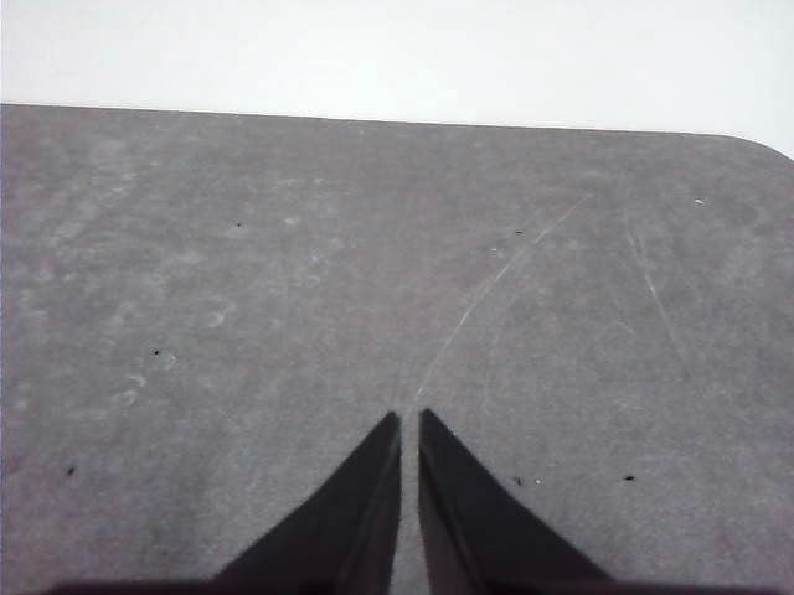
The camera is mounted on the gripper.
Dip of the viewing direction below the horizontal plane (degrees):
34
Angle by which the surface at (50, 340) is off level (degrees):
0
